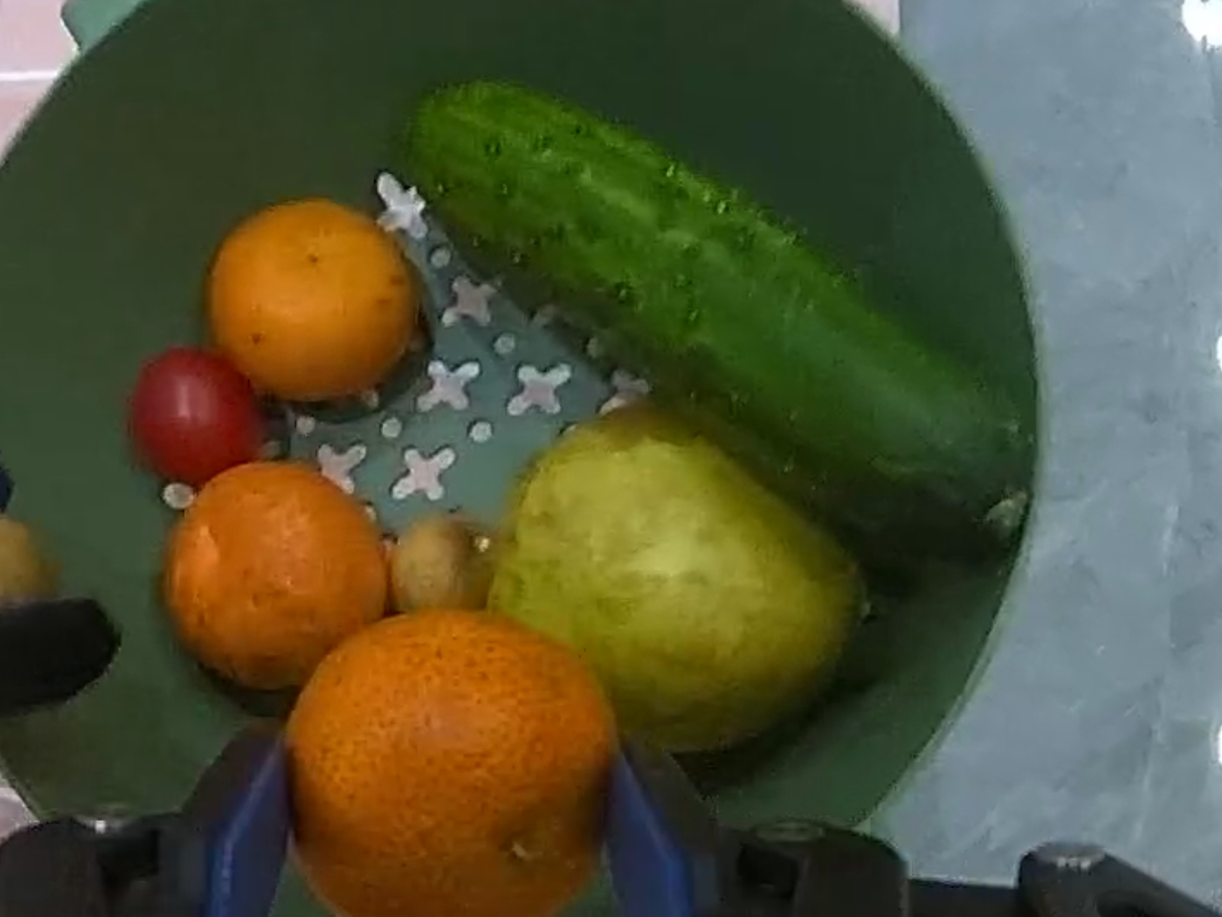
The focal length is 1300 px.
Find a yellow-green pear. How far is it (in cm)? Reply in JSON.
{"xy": [671, 580], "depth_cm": 20.3}
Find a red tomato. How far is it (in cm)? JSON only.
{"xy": [195, 412], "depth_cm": 26.1}
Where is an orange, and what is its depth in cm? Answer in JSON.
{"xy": [452, 771], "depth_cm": 13.0}
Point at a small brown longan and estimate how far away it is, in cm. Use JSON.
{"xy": [442, 561], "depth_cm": 25.1}
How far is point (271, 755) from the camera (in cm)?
13.0
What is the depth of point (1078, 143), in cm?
67.1
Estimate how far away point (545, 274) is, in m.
0.227
